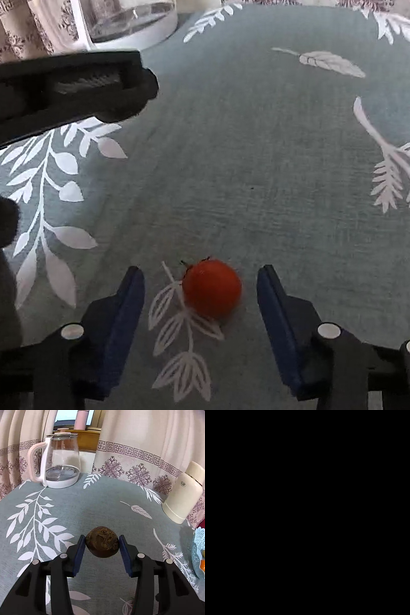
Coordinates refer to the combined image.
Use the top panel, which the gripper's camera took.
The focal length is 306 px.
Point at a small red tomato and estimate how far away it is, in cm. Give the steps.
Location: (211, 287)
Endpoints: (181, 290), (241, 290)
Size in pixels = 241 - 181 = 60 px
Physical size ~ 2.7 cm
Distance from the camera = focal length * physical size / size in pixels = 306 * 2.7 / 60 = 13.8 cm
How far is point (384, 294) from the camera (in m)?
0.124
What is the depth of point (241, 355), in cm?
12.4
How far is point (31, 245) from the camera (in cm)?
19.4
